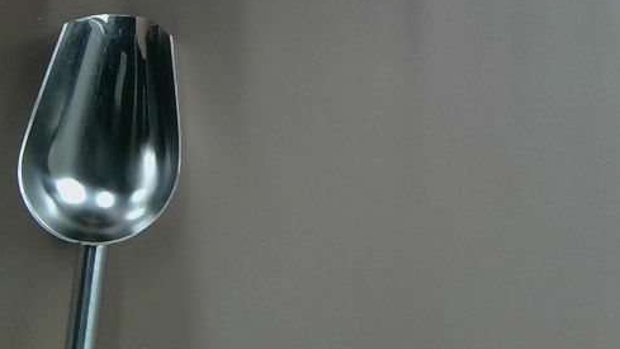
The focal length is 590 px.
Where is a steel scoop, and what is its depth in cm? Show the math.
Location: (99, 158)
Edges: (19, 182), (149, 224)
Span in the image = sqrt((149 - 19)^2 + (224 - 182)^2) = 137 px
Actual span: about 8.2 cm
Distance = focal length * actual span / span in the image = 590 * 8.2 / 137 = 35.3 cm
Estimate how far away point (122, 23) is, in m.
0.380
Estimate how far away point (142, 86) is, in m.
0.376
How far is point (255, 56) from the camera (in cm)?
39.1
